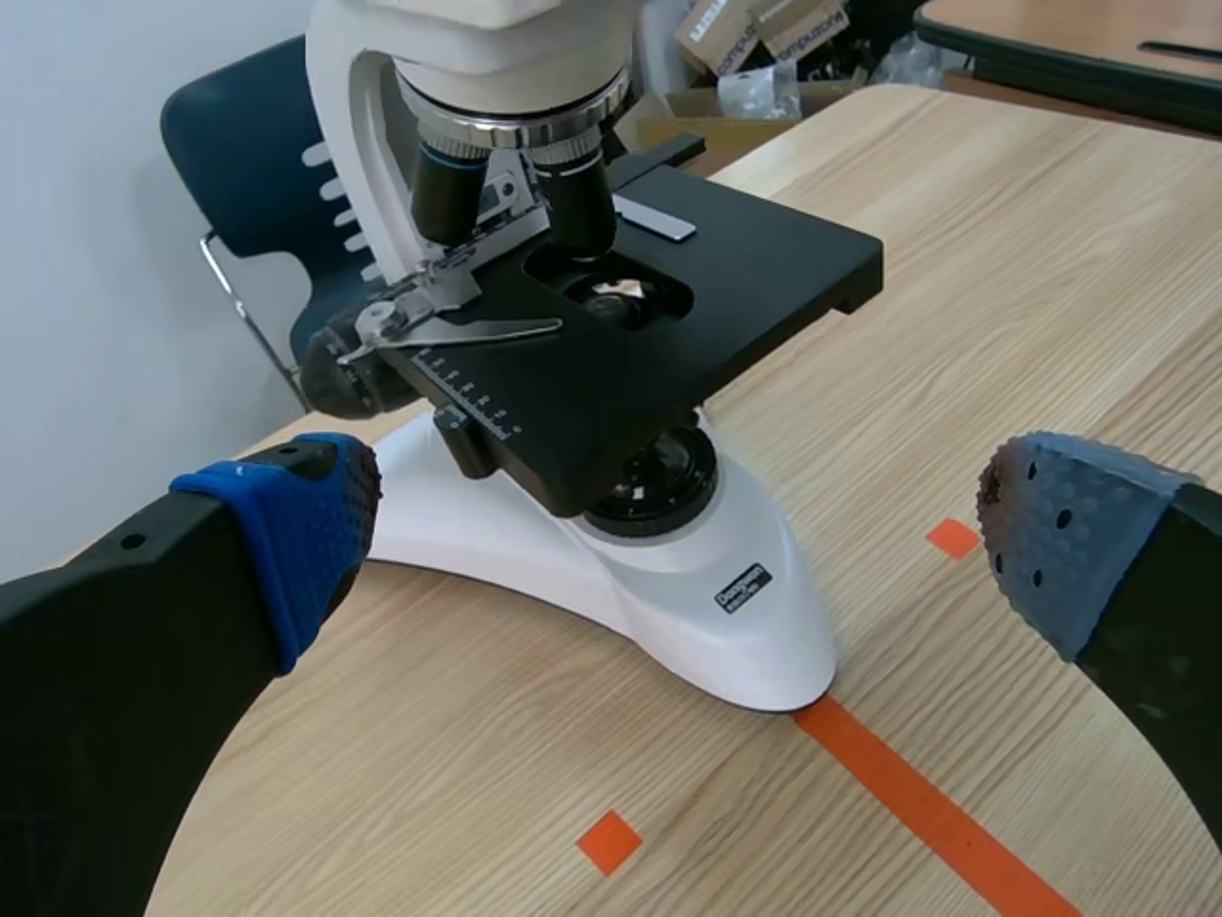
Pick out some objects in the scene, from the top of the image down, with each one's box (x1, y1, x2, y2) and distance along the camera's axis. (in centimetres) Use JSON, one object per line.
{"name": "white microscope", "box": [304, 0, 882, 711], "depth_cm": 24.6}
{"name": "dark blue chair", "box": [160, 36, 372, 403], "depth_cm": 99.3}
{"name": "orange square sticker", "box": [926, 520, 980, 560], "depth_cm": 36.7}
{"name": "orange tape strip", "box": [794, 697, 1081, 917], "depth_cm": 27.7}
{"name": "orange square sticker", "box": [577, 810, 642, 877], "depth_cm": 30.3}

